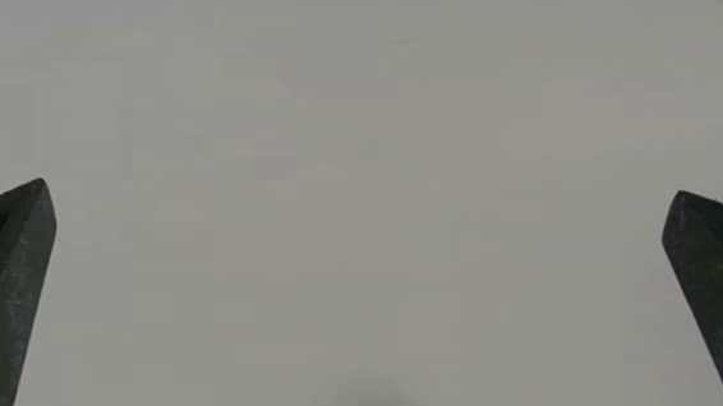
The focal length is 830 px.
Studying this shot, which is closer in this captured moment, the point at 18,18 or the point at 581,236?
the point at 581,236

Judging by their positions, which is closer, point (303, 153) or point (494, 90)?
point (303, 153)

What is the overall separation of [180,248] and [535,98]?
136 mm

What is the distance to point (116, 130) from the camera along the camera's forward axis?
0.916 ft

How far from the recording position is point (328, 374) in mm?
212

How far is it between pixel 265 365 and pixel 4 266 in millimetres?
125

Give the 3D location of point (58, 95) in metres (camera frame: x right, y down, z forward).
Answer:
(-0.111, -0.039, 0.293)

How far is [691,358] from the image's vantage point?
0.220m

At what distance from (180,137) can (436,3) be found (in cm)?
12.5

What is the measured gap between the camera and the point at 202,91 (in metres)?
0.297

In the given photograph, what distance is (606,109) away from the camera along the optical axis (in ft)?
0.962

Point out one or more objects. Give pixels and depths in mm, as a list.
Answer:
- white table (296, 90): 298 mm

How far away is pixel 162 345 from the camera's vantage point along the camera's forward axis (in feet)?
0.712

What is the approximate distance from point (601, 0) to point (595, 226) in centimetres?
13.0

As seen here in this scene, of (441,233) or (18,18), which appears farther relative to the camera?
(18,18)

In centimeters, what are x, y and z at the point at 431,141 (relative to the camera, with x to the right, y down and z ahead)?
(2.2, -2.0, 27.9)

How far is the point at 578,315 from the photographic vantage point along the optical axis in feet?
0.750

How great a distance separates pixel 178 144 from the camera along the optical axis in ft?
0.904
